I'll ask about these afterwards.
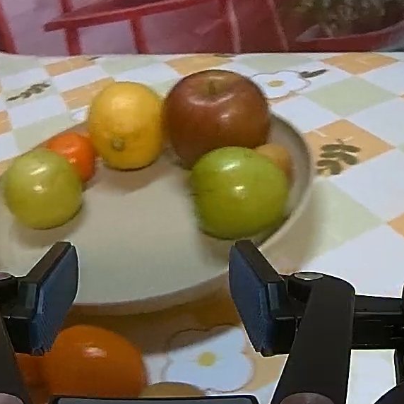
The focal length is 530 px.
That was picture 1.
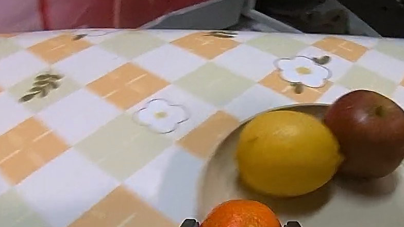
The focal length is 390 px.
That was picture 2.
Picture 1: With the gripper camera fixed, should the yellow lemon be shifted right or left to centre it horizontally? Right
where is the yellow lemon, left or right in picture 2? Right
